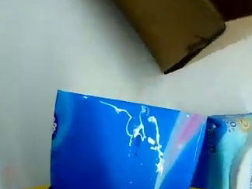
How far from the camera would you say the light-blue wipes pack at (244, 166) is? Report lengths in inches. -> 4 inches
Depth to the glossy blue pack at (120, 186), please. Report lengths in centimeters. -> 7 centimeters
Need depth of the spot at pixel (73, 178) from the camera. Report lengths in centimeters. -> 7 centimeters
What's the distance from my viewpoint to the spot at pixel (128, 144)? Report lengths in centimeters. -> 8 centimeters
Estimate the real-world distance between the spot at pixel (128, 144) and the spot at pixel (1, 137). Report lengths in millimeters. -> 125 millimeters
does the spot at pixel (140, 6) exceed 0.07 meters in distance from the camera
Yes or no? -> Yes
